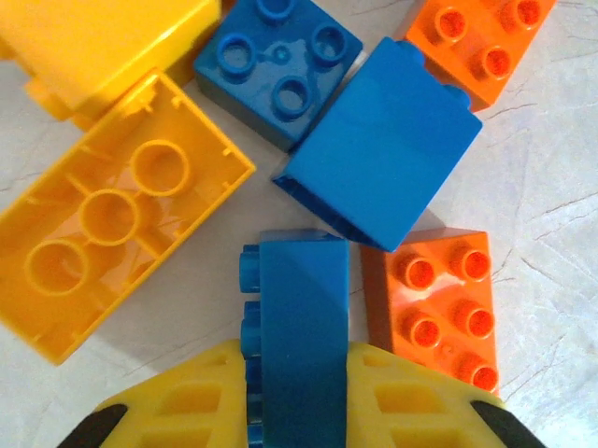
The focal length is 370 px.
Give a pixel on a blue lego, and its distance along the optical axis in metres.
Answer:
(304, 317), 0.076 metres

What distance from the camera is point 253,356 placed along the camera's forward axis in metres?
0.080

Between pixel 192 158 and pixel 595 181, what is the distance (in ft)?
0.454

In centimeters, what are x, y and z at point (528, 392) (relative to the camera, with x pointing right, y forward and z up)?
(8.4, 12.9, -6.0)

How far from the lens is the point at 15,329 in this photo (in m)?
0.079

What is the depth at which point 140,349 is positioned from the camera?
10.6 centimetres

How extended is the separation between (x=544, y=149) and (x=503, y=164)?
17 millimetres

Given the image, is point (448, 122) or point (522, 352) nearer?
point (448, 122)

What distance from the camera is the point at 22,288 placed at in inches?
3.21

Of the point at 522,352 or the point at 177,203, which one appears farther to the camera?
the point at 522,352

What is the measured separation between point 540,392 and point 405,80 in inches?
4.80

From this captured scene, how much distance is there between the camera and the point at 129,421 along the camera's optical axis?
0.058 metres

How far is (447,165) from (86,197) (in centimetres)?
8.5

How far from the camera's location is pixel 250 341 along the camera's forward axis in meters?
0.078

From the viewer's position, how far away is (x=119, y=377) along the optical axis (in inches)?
4.15

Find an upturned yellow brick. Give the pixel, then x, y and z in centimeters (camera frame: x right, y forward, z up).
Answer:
[111,243], at (-4.1, 8.3, -0.4)

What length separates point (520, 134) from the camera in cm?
12.3

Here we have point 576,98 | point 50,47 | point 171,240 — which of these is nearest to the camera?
point 50,47

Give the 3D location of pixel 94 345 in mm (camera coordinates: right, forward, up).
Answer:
(-57, 104, -35)
